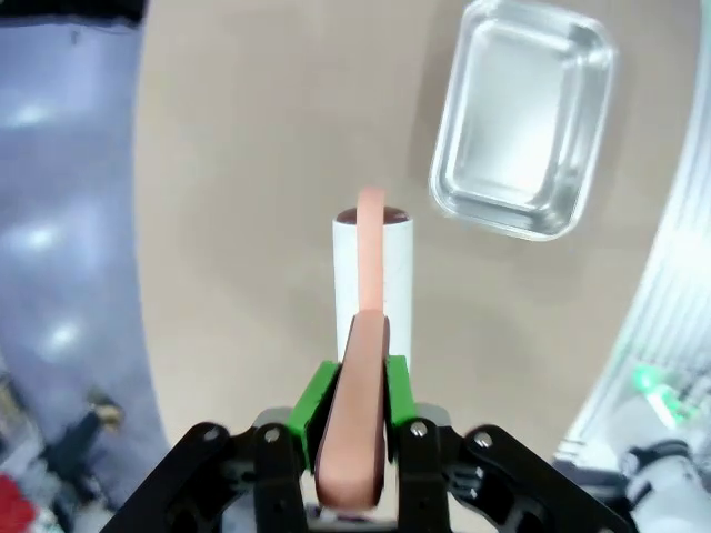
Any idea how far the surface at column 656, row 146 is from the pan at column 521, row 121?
14.2 centimetres
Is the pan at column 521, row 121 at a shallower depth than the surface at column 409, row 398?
no
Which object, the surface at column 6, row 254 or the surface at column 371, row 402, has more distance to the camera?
the surface at column 6, row 254
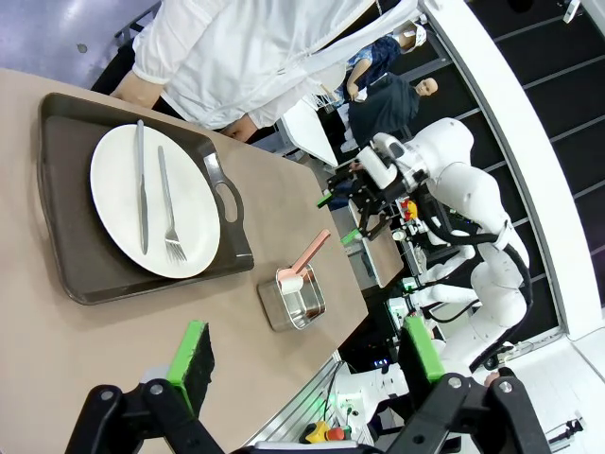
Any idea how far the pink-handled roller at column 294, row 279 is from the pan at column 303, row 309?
11.3 centimetres
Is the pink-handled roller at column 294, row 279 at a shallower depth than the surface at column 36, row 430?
no
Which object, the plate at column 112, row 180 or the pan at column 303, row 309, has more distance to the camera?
the pan
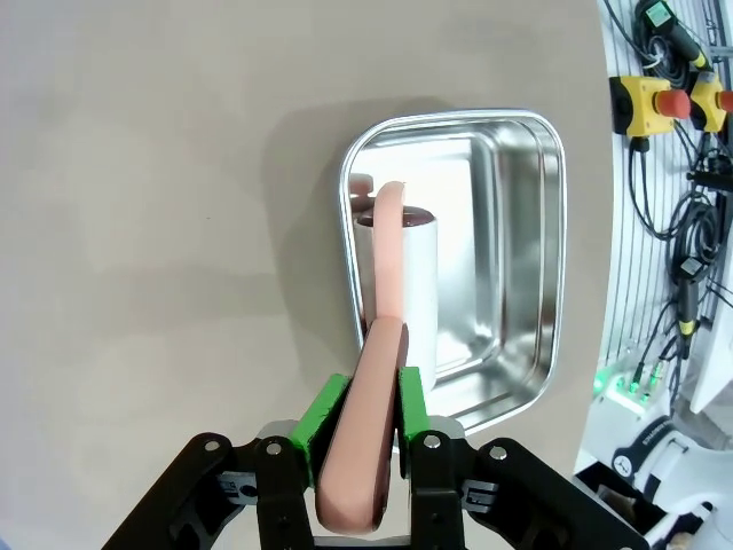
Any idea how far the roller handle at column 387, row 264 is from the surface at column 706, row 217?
71.4 centimetres
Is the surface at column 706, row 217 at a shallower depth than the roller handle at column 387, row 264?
no
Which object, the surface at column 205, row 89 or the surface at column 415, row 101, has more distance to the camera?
the surface at column 415, row 101
